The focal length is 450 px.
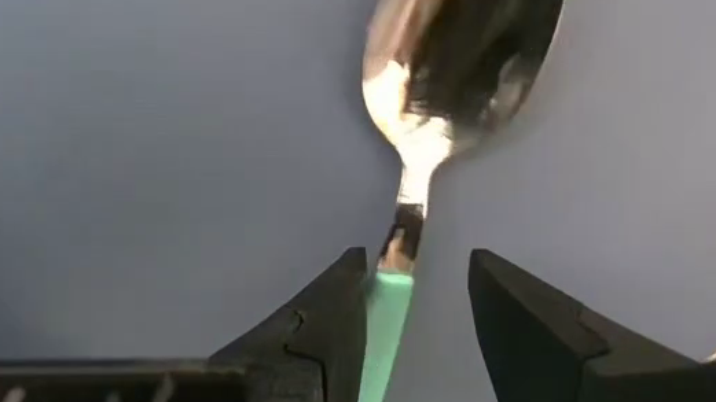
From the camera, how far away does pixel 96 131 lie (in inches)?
4.00

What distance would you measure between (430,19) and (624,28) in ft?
0.175

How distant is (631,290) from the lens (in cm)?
15.1

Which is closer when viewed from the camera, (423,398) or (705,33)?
(705,33)

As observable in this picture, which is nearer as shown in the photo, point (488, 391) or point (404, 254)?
point (404, 254)

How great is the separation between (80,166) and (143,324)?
0.048 metres

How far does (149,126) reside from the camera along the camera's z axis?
0.103m

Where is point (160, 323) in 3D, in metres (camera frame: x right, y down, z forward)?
(-0.055, 0.034, 0.128)

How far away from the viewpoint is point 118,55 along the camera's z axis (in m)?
0.095

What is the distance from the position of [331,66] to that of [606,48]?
7.1 cm

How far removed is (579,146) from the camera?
0.398ft

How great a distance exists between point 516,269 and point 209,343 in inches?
3.60

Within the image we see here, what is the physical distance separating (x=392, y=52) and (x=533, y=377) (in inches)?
2.78

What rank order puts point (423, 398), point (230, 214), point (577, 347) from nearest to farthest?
point (577, 347), point (230, 214), point (423, 398)

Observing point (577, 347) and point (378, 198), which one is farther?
point (378, 198)

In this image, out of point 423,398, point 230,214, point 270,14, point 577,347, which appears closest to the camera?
point 577,347

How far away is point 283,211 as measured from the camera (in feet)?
0.386

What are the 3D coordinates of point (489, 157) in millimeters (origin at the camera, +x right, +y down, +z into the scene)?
(36, -12, 119)

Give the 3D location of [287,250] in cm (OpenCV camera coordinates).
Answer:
(-1.9, 1.3, 12.3)

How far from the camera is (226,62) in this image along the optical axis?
99 millimetres

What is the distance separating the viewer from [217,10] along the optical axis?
0.308ft

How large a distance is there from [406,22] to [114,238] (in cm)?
8.8

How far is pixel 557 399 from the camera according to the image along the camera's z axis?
64 millimetres
